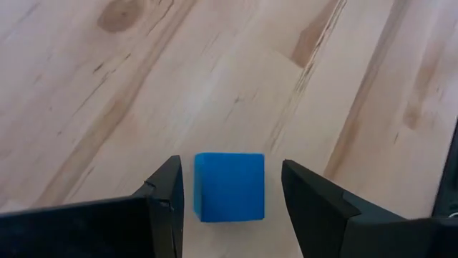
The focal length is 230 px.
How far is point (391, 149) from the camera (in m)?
0.17
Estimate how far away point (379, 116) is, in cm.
17.3
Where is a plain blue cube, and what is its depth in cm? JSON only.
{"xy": [229, 187], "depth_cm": 11.0}
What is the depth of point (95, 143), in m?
0.12
